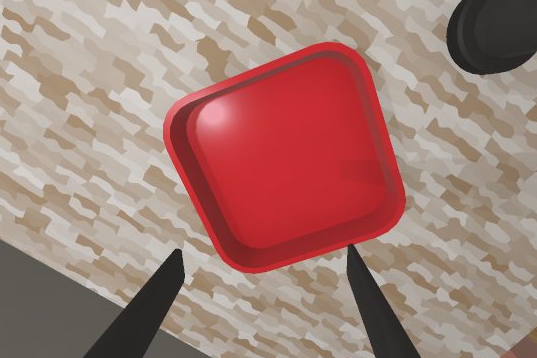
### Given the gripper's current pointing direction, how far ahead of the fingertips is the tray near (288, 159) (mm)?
~174 mm

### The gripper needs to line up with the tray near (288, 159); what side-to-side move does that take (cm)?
right by 1.3 cm

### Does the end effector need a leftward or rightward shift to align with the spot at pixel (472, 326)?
right

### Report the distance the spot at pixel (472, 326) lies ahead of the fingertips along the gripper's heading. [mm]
~163 mm

